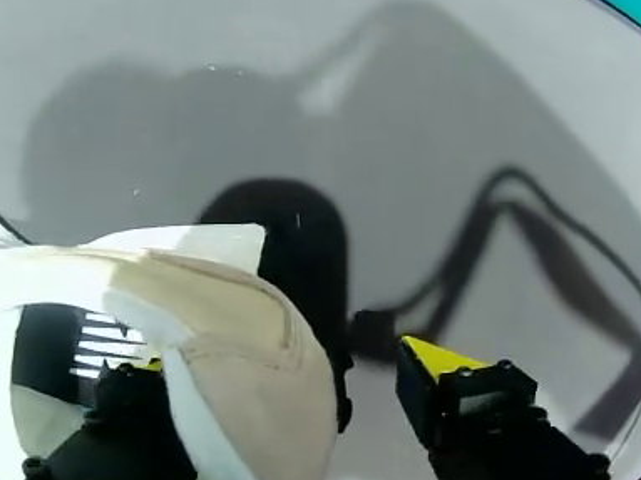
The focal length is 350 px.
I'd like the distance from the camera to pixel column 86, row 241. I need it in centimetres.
approximately 14.1 centimetres
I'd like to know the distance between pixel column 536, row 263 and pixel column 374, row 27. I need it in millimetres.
approximately 162 millimetres
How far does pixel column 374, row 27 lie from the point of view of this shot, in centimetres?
approximately 15.7 centimetres
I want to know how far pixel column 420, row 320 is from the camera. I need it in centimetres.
approximately 17.2 centimetres
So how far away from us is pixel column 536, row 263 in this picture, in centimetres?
approximately 18.4 centimetres
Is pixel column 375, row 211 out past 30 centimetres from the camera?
no
